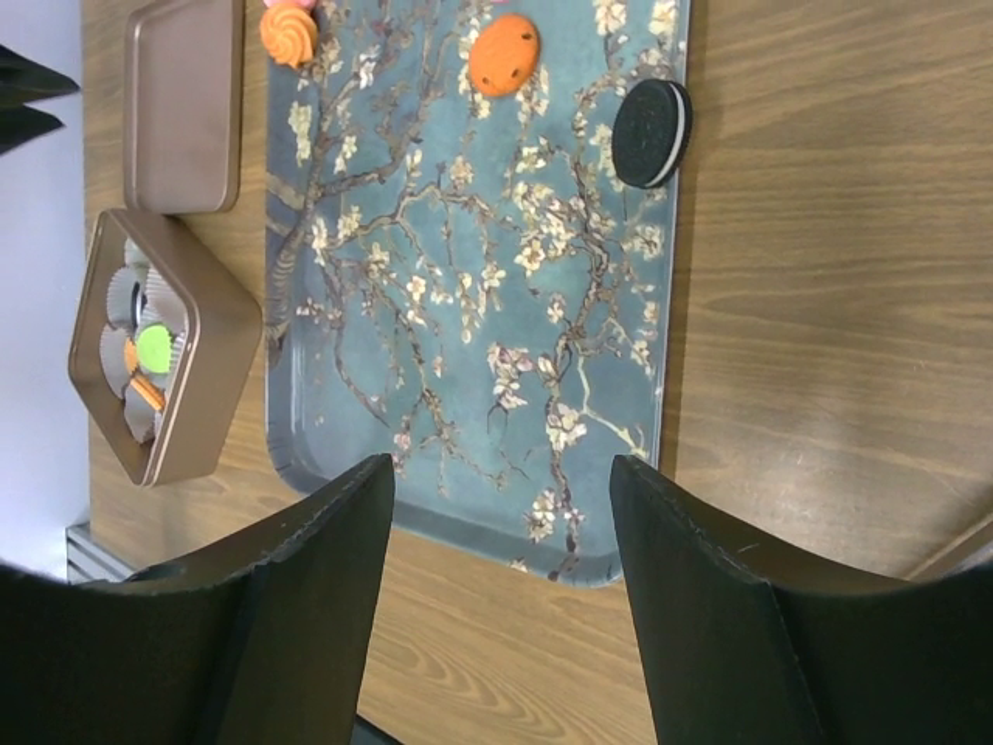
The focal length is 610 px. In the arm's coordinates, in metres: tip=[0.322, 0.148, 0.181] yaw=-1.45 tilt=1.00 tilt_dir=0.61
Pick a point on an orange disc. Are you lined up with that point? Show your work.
Orange disc: at (505, 53)
Where the gripper would land, going straight down: (710, 397)
Gap right in the image ~ -0.103 m
Gap up in the image ~ 0.178 m
Image right, in the arm's axes = (cos(yaw), sin(yaw)) = (cos(-1.45), sin(-1.45)) = (0.121, -0.993)
Image up, in the arm's axes = (-sin(yaw), cos(yaw)) = (0.993, 0.121)
Move = gap right * image right + gap up * image up = -0.103 * (0.121, -0.993) + 0.178 * (0.993, 0.121) = (0.164, 0.124) m
Goal = tip + move = (0.322, 0.148) + (0.164, 0.124) = (0.486, 0.272) m
Distance to move = sqrt(0.164**2 + 0.124**2) = 0.206 m
Lined up (within 0.02 m)? 0.206 >= 0.02, so no
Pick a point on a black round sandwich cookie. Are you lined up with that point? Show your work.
Black round sandwich cookie: at (650, 135)
Where the gripper would land, going straight down: (710, 397)
Gap right in the image ~ -0.017 m
Gap up in the image ~ 0.114 m
Image right, in the arm's axes = (cos(yaw), sin(yaw)) = (cos(-1.45), sin(-1.45)) = (0.121, -0.993)
Image up, in the arm's axes = (-sin(yaw), cos(yaw)) = (0.993, 0.121)
Move = gap right * image right + gap up * image up = -0.017 * (0.121, -0.993) + 0.114 * (0.993, 0.121) = (0.111, 0.031) m
Goal = tip + move = (0.322, 0.148) + (0.111, 0.031) = (0.433, 0.179) m
Distance to move = sqrt(0.111**2 + 0.031**2) = 0.115 m
Lined up (within 0.02 m)? 0.115 >= 0.02, so no
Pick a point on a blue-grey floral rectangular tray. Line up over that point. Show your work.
Blue-grey floral rectangular tray: at (467, 280)
Where the gripper would land, going straight down: (710, 397)
Gap right in the image ~ -0.137 m
Gap up in the image ~ 0.062 m
Image right, in the arm's axes = (cos(yaw), sin(yaw)) = (cos(-1.45), sin(-1.45)) = (0.121, -0.993)
Image up, in the arm's axes = (-sin(yaw), cos(yaw)) = (0.993, 0.121)
Move = gap right * image right + gap up * image up = -0.137 * (0.121, -0.993) + 0.062 * (0.993, 0.121) = (0.045, 0.144) m
Goal = tip + move = (0.322, 0.148) + (0.045, 0.144) = (0.367, 0.292) m
Distance to move = sqrt(0.045**2 + 0.144**2) = 0.151 m
Lined up before moving (within 0.02 m)? 0.151 >= 0.02, so no
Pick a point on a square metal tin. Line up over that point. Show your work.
Square metal tin: at (210, 349)
Where the gripper would land, going straight down: (710, 397)
Gap right in the image ~ -0.360 m
Gap up in the image ~ 0.023 m
Image right, in the arm's axes = (cos(yaw), sin(yaw)) = (cos(-1.45), sin(-1.45)) = (0.121, -0.993)
Image up, in the arm's axes = (-sin(yaw), cos(yaw)) = (0.993, 0.121)
Move = gap right * image right + gap up * image up = -0.360 * (0.121, -0.993) + 0.023 * (0.993, 0.121) = (-0.021, 0.360) m
Goal = tip + move = (0.322, 0.148) + (-0.021, 0.360) = (0.301, 0.508) m
Distance to move = sqrt((-0.021)**2 + 0.360**2) = 0.361 m
Lined up before moving (within 0.02 m)? 0.361 >= 0.02, so no
